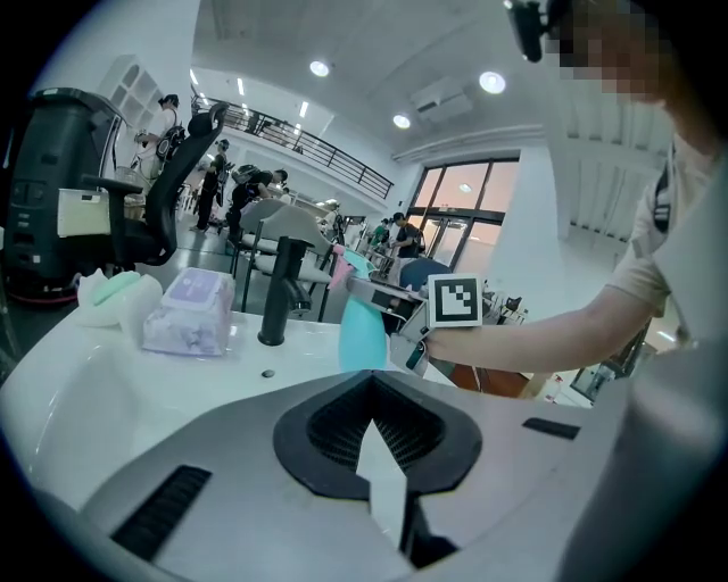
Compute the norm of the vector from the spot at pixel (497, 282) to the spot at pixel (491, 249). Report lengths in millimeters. 946 millimeters
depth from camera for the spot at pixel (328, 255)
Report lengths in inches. 44.5 inches
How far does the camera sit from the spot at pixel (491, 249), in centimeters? 336.7 centimeters
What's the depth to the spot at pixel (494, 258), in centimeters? 301.3 centimeters
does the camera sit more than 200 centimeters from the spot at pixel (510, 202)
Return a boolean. true
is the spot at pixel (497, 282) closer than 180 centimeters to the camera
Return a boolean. false
